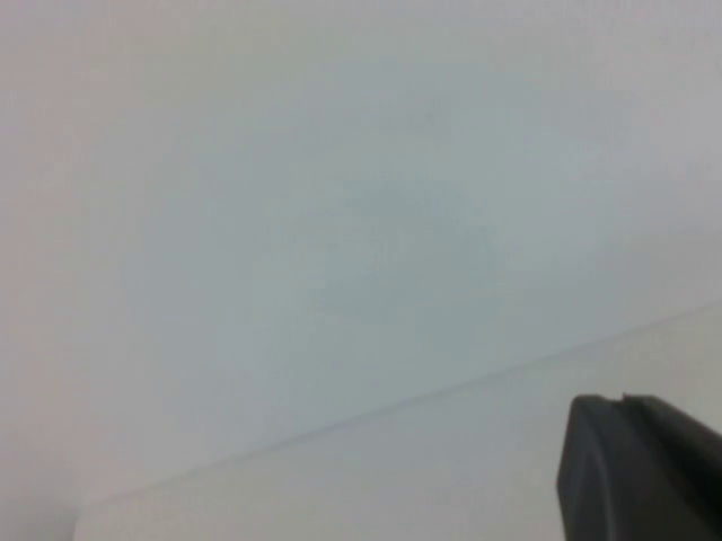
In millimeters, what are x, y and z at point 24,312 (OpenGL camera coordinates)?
(-239, -25, -487)

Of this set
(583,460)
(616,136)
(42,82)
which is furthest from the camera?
(616,136)

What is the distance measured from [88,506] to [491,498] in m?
0.334

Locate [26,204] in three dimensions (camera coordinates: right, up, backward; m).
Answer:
(-0.220, 0.047, -0.451)

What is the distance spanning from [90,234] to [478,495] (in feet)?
1.078

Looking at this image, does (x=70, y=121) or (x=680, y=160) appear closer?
(x=70, y=121)

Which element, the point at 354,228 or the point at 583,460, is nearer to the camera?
the point at 583,460

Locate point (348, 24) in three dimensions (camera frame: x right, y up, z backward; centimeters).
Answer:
(-1.0, 15.8, -43.1)

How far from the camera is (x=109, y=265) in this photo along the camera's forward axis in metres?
0.483

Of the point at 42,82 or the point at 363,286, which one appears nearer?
the point at 42,82

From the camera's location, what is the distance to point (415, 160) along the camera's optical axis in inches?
19.30

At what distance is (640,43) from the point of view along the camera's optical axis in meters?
0.486

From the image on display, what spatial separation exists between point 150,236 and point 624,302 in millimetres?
393

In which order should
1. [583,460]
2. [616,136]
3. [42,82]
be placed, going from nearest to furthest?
[583,460] → [42,82] → [616,136]

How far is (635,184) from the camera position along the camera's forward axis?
545mm

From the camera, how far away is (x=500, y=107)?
48.4 centimetres

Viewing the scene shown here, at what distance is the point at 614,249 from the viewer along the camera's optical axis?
1.862 ft

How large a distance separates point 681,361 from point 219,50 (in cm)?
42.9

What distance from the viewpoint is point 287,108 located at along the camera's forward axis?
45.1 centimetres

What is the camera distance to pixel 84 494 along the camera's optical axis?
0.571 metres

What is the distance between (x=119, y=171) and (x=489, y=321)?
1.019 feet

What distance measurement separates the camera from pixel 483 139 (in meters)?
0.494

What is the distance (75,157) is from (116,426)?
0.728ft
